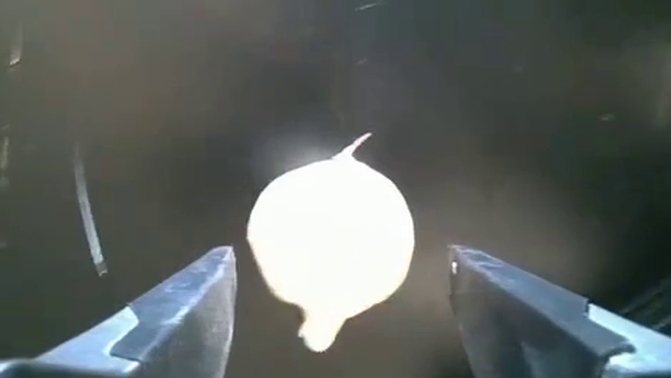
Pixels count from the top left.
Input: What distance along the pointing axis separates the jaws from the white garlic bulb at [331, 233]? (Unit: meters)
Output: 0.017 meters
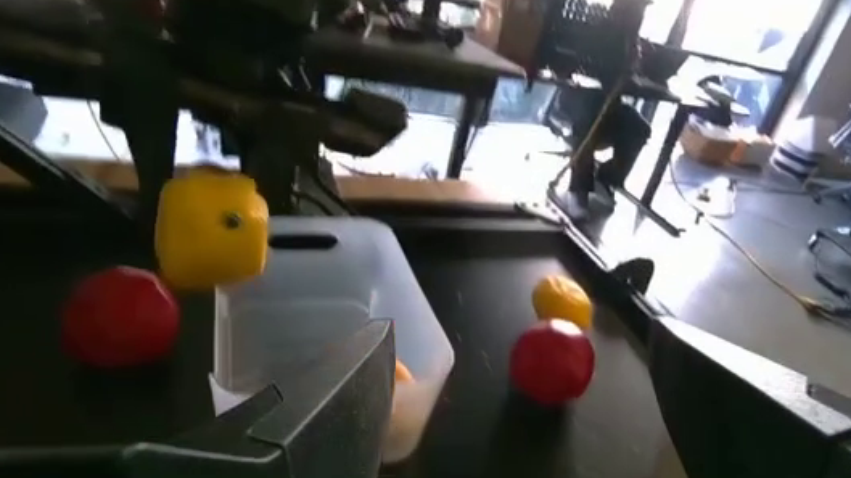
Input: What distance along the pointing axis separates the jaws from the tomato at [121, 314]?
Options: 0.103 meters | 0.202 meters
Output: 0.202 meters
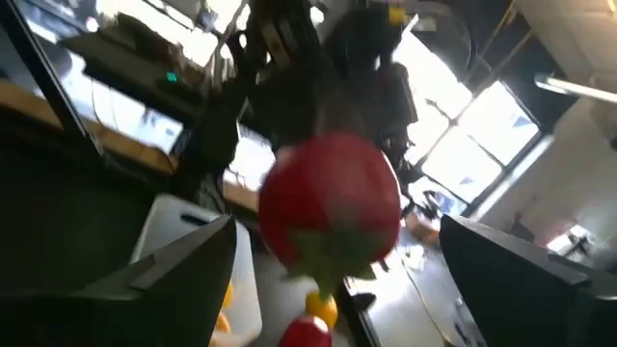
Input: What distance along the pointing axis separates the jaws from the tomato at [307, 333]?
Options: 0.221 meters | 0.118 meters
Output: 0.221 meters
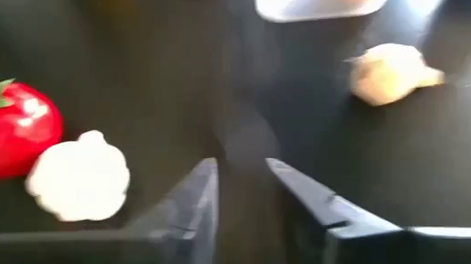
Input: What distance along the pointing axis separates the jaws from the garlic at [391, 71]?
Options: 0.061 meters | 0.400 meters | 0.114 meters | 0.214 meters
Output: 0.114 meters
